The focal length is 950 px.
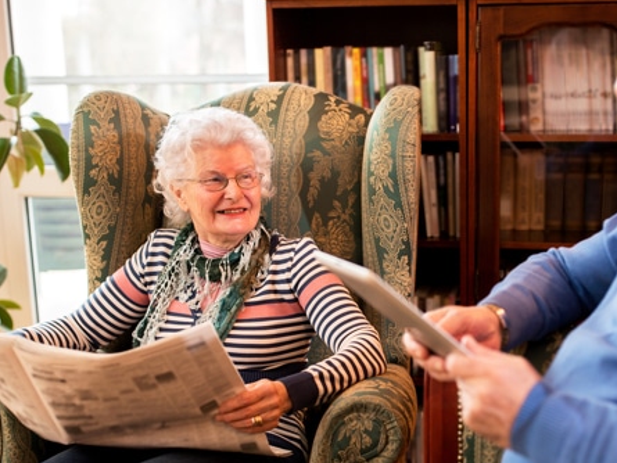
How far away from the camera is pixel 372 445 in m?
1.48

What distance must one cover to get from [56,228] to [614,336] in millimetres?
2383

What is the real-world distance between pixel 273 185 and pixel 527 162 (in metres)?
0.72

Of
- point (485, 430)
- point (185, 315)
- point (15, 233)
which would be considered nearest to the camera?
point (485, 430)

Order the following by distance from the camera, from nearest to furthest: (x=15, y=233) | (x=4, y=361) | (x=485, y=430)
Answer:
(x=485, y=430) < (x=4, y=361) < (x=15, y=233)

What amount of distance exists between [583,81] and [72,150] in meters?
1.21

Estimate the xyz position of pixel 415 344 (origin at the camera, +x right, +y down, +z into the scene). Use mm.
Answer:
(138, 146, 1223)

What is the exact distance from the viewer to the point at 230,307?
1.68 meters

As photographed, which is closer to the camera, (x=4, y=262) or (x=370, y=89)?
(x=370, y=89)

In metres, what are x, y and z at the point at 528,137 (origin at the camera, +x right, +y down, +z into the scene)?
(0.54, -0.23, 2.32)

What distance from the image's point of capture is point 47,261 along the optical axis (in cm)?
320

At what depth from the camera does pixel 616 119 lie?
7.47ft

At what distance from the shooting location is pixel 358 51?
241 cm

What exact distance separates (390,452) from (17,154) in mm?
1734

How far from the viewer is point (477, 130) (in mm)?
2306

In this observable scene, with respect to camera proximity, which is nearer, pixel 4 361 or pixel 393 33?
pixel 4 361

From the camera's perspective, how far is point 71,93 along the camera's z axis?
3.05 m

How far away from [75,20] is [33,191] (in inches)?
22.1

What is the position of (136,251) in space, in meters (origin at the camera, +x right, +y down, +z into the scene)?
(-0.35, 0.04, 1.98)

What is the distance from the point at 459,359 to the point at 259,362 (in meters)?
0.70

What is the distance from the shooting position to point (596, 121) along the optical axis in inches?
90.4

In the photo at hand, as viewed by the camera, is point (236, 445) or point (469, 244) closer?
point (236, 445)

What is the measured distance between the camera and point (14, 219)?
3.12 metres
